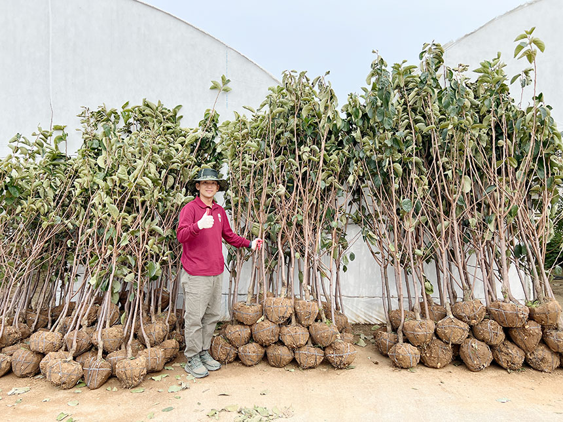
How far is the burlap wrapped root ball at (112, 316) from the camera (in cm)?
274.8
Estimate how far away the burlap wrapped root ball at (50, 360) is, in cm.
245.5
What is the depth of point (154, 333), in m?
2.701
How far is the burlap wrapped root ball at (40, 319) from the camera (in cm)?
304.3
